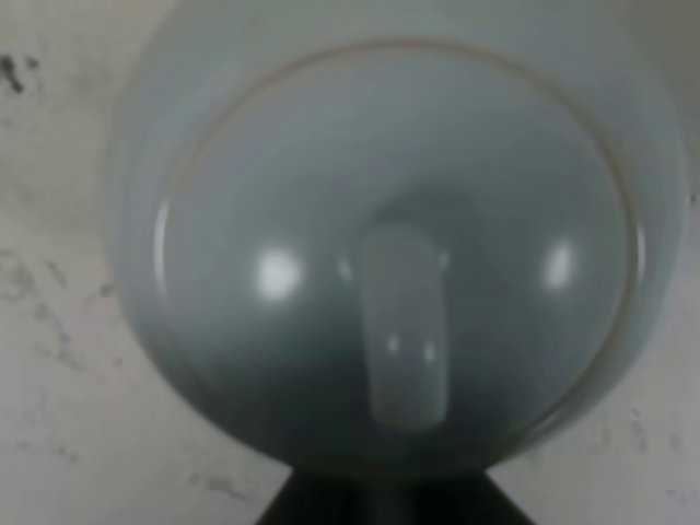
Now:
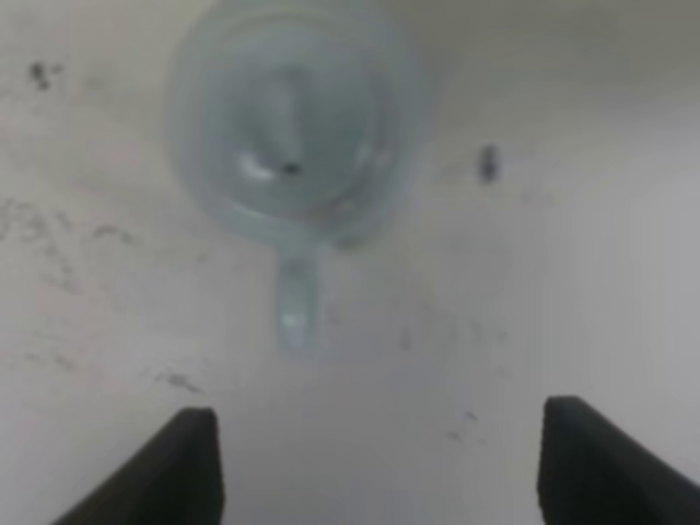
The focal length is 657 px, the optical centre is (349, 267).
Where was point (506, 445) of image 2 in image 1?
out of view
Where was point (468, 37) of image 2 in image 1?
[659, 17]
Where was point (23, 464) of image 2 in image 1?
out of view
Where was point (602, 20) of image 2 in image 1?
out of view
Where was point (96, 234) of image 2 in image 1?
[106, 293]
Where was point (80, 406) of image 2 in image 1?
[92, 504]
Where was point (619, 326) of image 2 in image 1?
out of view
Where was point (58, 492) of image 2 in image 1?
out of view
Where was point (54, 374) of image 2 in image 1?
[57, 466]
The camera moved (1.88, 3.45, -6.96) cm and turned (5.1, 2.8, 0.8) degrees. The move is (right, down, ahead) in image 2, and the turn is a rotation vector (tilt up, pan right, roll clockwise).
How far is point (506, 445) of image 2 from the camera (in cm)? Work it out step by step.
Same point in image 1: out of view, so can't triangulate
Estimated depth ≈ 25.5 cm
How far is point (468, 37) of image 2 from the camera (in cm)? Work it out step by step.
Same point in image 1: (659, 17)
Lens distortion: small
Corrected for the turn = (659, 17) rotated by (-5.1, -2.8, -0.8) degrees = (609, 83)
Shift in x = 609 − 468 = 141 px
Pixels from centre = 609 − 349 = 260 px
Depth = (focal length × move right − pixels from centre × move ahead) / shift = (657 × 1.88 − 260 × (-6.96)) / 141 = (1235.16 − (-1809.6)) / 141 = 3044.76 / 141 = 21.6 cm
